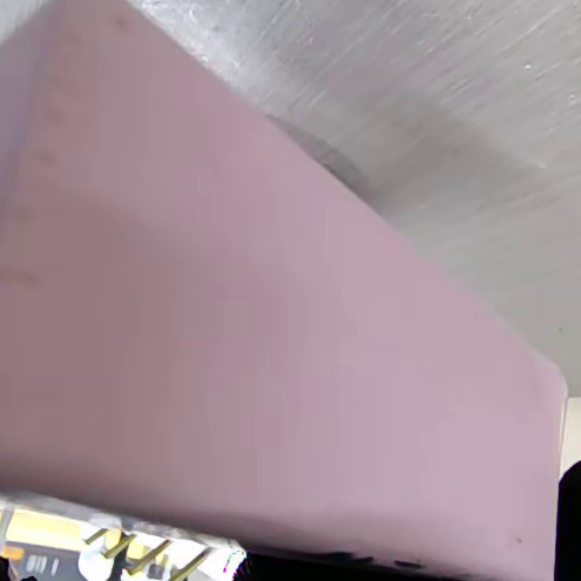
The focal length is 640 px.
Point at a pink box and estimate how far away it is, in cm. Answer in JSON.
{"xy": [155, 339], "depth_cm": 5.4}
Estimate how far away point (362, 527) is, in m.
0.072
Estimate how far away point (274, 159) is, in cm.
6.5
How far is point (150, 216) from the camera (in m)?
0.055
